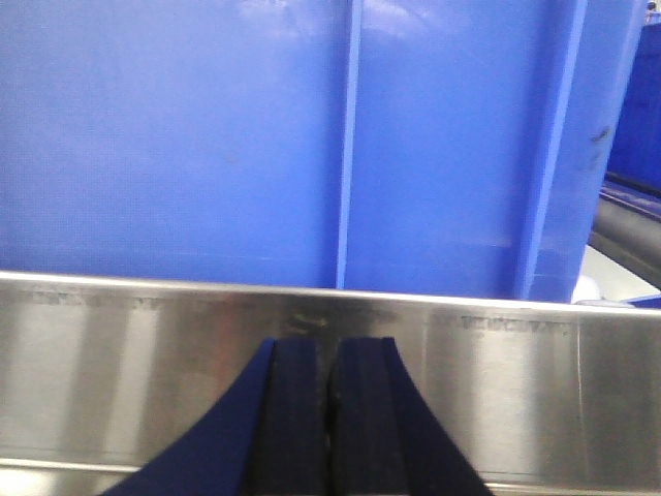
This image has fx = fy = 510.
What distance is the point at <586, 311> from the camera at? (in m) 0.172 m
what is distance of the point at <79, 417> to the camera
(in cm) 18.1 cm
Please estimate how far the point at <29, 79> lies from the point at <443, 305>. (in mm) 156 mm
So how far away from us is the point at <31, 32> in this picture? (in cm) 16.9 cm
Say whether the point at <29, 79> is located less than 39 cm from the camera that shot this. yes
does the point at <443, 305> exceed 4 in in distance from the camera yes
